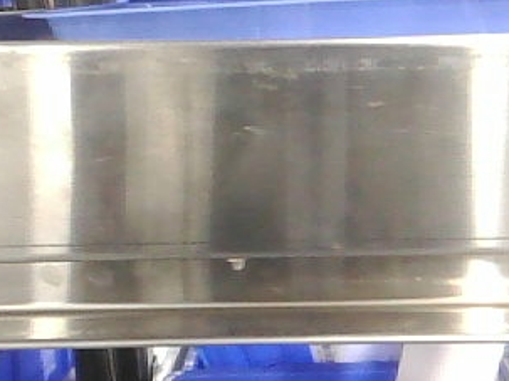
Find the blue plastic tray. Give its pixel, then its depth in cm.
(442, 14), 49.0 cm
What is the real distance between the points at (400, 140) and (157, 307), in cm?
11.1
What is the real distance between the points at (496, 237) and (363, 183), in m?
0.046
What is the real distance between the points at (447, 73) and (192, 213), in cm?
9.1
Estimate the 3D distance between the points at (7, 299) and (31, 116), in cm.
8.1
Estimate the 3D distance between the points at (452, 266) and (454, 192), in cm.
4.7
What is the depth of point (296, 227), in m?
0.263
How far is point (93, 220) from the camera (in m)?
0.262
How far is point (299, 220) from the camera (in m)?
0.263
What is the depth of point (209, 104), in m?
0.253
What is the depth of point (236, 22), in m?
0.494
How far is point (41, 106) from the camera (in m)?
0.253
